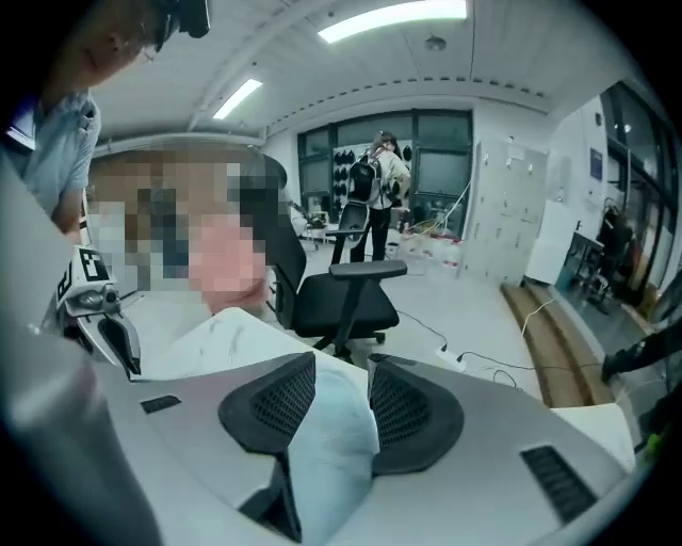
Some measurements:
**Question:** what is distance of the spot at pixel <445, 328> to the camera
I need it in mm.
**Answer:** 1238 mm, roughly.

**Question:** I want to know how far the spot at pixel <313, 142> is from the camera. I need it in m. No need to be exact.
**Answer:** Around 2.98 m.

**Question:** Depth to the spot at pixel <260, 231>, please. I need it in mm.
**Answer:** Roughly 486 mm from the viewpoint.

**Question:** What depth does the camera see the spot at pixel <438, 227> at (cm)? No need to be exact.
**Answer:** Somewhere near 232 cm.

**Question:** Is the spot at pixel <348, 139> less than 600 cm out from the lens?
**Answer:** Yep.

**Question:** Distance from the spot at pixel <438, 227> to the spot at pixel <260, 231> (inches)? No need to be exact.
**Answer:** Roughly 105 in.

